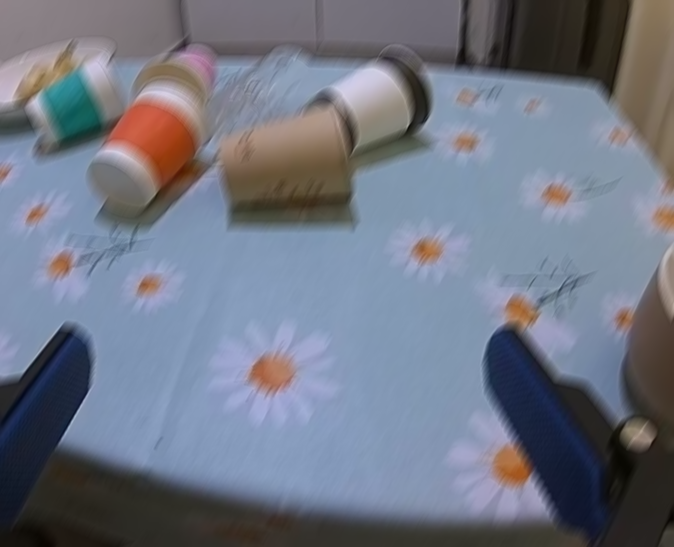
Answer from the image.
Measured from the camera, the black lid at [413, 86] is 37.9cm away.
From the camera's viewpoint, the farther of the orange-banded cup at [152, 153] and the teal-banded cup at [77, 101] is the teal-banded cup.
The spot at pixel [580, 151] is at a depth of 41.1cm.
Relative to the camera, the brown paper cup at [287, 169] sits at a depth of 31.7cm.
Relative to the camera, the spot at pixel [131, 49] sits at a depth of 127.7cm.
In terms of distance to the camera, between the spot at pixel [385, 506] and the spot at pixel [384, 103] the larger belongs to the spot at pixel [384, 103].
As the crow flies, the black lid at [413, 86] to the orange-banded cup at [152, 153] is 21.7cm.
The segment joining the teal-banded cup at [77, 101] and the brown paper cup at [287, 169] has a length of 24.2cm.
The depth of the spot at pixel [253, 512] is 20.8cm.
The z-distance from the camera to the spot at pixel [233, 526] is 23.3cm.
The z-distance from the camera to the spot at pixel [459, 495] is 20.4cm.
